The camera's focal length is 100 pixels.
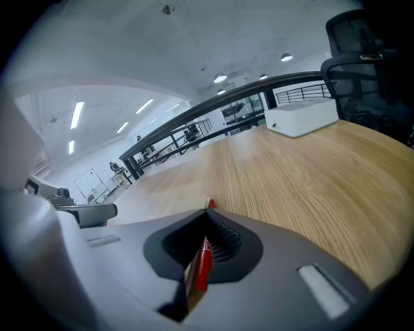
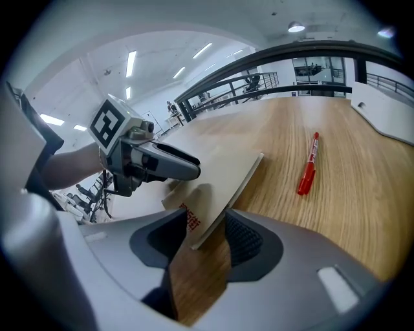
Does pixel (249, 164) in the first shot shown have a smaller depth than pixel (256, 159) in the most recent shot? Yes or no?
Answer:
no
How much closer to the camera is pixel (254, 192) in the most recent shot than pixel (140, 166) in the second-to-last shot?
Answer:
922 mm
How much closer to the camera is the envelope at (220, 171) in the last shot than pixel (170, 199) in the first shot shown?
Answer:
93 mm
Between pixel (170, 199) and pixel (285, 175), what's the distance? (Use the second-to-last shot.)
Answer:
285 mm
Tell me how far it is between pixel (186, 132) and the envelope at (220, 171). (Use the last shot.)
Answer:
409 mm
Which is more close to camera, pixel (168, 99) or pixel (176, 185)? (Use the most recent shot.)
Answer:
pixel (176, 185)
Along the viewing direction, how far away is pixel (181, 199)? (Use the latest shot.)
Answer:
152 mm
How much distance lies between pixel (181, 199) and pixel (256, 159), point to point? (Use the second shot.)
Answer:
137 mm
